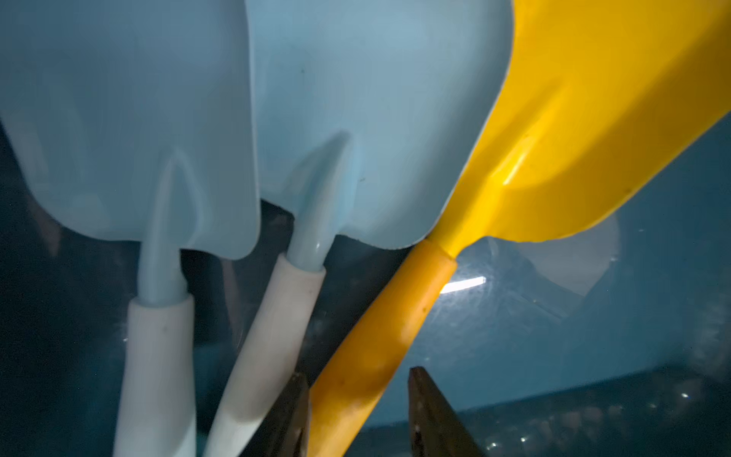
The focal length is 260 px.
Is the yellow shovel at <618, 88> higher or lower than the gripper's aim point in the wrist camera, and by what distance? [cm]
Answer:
up by 9.0 centimetres
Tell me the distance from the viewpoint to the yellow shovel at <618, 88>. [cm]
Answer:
8.5 centimetres
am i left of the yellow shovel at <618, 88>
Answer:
yes
